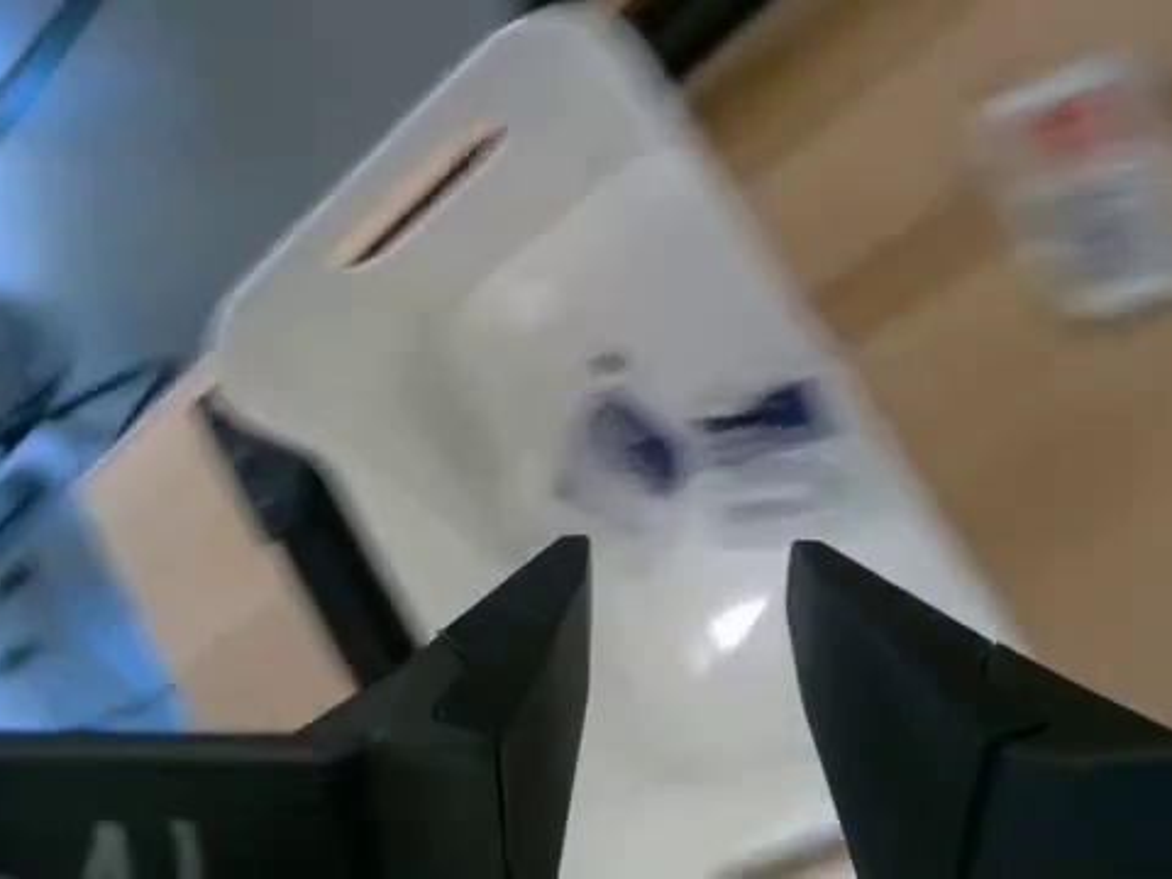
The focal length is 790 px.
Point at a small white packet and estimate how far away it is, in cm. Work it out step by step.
Pixel: (1077, 150)
Edge pixels: (1050, 77), (1140, 307)
Size in pixels = sqrt((1140 - 1050)**2 + (307 - 77)**2) = 247 px
True size ~ 6.2 cm
Distance = focal length * true size / size in pixels = 790 * 6.2 / 247 = 19.8 cm
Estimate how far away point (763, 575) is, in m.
0.238
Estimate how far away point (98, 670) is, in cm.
150.5
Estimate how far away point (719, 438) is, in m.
0.239
